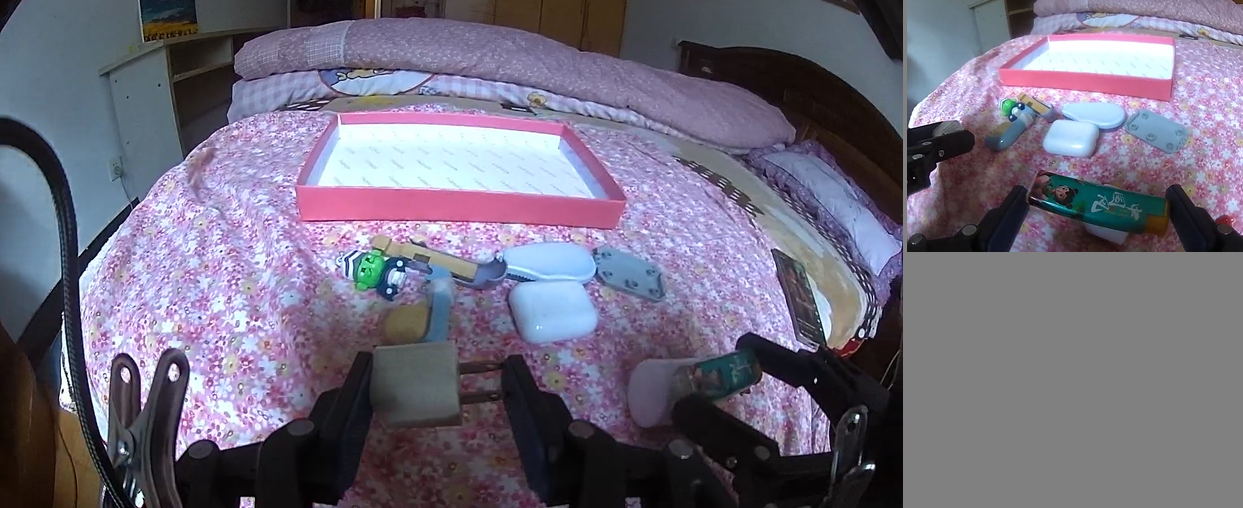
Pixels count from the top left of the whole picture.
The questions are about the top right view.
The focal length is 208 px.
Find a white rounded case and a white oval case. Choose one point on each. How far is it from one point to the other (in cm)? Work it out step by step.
White rounded case: at (1071, 138), depth ≈ 20.5 cm
White oval case: at (1095, 112), depth ≈ 23.7 cm
Offset across the image ≈ 3.6 cm
Depth offset = 23.7 - 20.5 = 3.2 cm
Straight-line distance = √(offset across the image² + depth offset²) = √(3.6² + 3.2²) = 4.8 cm
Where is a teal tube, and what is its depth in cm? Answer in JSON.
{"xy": [1098, 201], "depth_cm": 10.5}
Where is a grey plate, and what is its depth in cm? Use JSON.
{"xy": [1156, 131], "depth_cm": 22.2}
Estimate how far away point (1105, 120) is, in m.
0.228
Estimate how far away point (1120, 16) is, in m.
0.743
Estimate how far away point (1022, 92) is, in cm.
29.2
